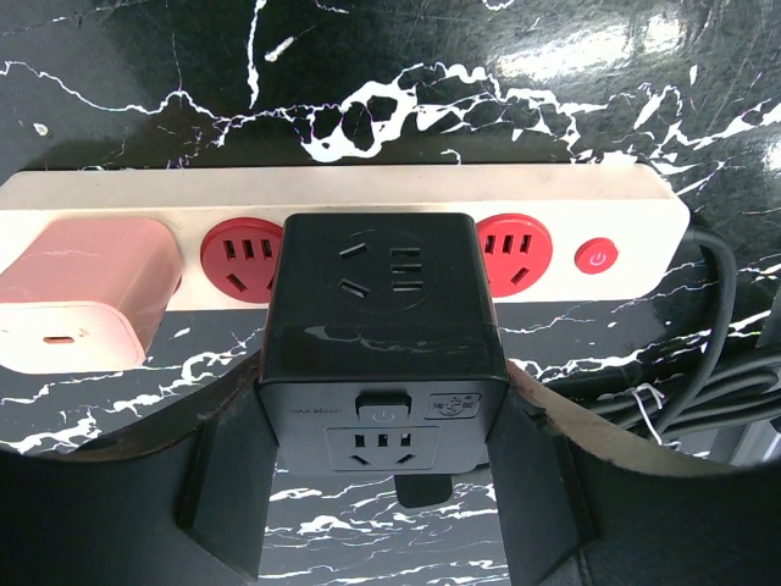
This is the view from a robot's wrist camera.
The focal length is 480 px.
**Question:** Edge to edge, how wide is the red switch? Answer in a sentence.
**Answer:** The span of the red switch from edge to edge is 1.4 centimetres.

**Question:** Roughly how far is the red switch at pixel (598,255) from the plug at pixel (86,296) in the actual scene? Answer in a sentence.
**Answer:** In the real scene, the red switch at pixel (598,255) and the plug at pixel (86,296) are separated by 16.6 centimetres, point to point.

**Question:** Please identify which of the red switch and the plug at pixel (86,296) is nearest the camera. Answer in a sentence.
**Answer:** Between the red switch and the plug at pixel (86,296), the one more in the foreground is the plug.

